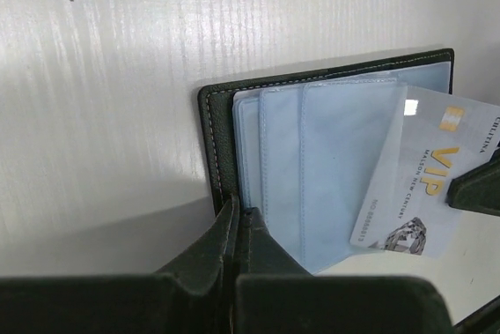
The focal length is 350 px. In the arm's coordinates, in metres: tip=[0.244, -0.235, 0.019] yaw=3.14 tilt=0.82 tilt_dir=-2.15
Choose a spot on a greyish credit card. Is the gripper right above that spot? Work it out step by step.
Greyish credit card: at (451, 134)
Where the gripper would land: (236, 209)
Offset right in the image ≈ 0.102 m
Offset up in the image ≈ 0.031 m
Image right, in the arm's axes = (cos(yaw), sin(yaw)) = (cos(3.14), sin(3.14)) = (-1.000, 0.002)
Image up, in the arm's axes = (-sin(yaw), cos(yaw)) = (-0.002, -1.000)
Move = offset right * image right + offset up * image up = 0.102 * (-1.000, 0.002) + 0.031 * (-0.002, -1.000) = (-0.102, -0.031) m
Goal = tip + move = (0.244, -0.235) + (-0.102, -0.031) = (0.142, -0.266) m
Distance to move = sqrt((-0.102)^2 + (-0.031)^2) = 0.107 m
Lined up (within 0.02 m)? 0.107 >= 0.02, so no
